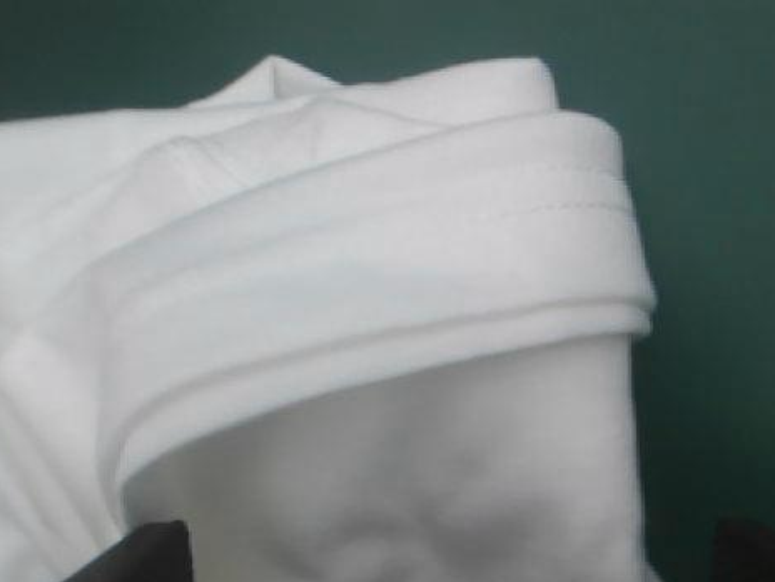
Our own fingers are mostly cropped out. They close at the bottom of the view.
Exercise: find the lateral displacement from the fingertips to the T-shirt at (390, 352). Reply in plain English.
Just about 0.009 m to the left.
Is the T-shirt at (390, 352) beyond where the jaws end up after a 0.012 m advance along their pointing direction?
Yes.
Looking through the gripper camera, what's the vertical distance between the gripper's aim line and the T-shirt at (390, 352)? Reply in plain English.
Nudge it 0.027 m up.
